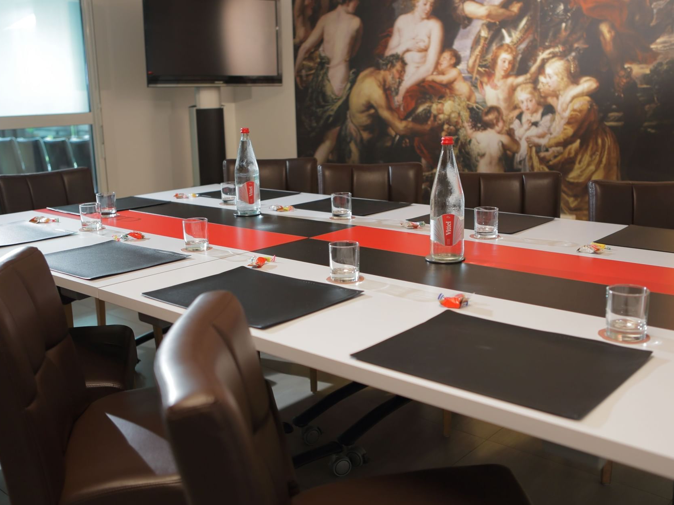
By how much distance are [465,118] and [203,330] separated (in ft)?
12.5

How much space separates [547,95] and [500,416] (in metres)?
3.52

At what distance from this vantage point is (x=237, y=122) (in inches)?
235

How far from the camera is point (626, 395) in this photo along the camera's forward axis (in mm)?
961

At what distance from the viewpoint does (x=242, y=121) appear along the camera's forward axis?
591 centimetres

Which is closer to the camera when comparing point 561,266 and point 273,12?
point 561,266

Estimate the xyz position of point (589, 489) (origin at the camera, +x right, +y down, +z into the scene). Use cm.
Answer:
(76, 72, 199)

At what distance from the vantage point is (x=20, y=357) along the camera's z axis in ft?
3.86

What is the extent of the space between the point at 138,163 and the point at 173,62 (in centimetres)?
95

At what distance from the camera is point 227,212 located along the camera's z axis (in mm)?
2610

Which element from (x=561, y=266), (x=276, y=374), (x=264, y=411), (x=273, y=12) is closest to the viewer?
(x=264, y=411)

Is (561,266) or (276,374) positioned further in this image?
(276,374)

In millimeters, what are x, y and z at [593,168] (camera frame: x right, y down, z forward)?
(1557, -510, 3996)

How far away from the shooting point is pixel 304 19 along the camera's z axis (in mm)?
5204

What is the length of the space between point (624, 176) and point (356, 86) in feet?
6.77

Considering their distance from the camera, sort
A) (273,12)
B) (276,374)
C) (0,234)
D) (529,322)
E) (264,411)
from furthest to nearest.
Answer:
1. (273,12)
2. (276,374)
3. (0,234)
4. (529,322)
5. (264,411)

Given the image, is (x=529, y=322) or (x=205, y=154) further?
(x=205, y=154)

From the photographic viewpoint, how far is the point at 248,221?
2411 millimetres

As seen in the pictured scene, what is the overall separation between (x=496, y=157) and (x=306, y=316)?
10.8 ft

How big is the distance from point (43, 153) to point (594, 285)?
447 centimetres

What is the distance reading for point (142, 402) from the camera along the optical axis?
5.14ft

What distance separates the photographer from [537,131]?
4136mm

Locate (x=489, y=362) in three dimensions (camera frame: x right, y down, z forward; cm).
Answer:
(25, 18, 109)
